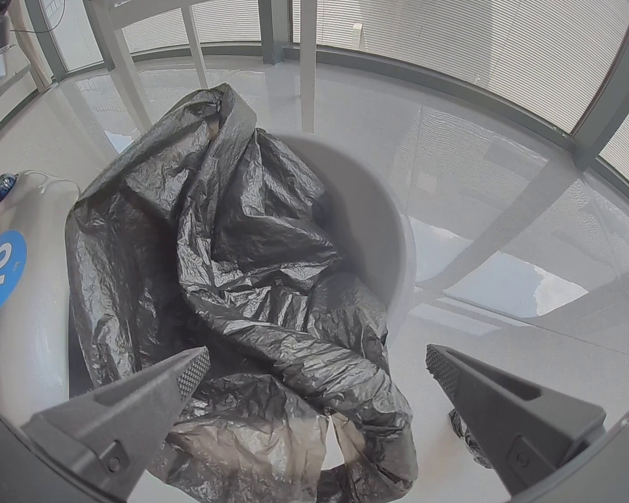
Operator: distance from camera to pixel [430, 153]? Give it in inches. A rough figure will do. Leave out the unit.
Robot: 21
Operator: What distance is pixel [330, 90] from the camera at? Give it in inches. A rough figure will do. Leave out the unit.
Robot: 27
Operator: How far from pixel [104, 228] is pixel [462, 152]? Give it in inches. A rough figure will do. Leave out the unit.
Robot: 29
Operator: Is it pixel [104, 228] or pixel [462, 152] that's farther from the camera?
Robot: pixel [462, 152]
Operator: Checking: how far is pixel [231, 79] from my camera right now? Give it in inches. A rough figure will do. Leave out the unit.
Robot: 29
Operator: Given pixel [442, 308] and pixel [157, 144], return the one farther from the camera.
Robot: pixel [442, 308]
